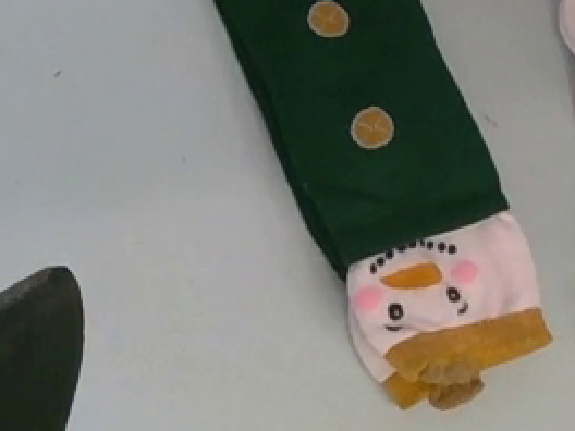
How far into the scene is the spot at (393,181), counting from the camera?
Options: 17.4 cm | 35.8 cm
35.8 cm
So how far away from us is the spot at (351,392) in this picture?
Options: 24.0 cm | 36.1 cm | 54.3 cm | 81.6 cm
36.1 cm
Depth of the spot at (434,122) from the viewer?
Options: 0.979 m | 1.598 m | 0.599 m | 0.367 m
0.367 m
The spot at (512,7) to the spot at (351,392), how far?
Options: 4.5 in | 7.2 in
7.2 in
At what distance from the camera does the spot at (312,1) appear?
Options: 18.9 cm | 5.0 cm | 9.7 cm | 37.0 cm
37.0 cm
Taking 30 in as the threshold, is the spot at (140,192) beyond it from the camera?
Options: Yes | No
No
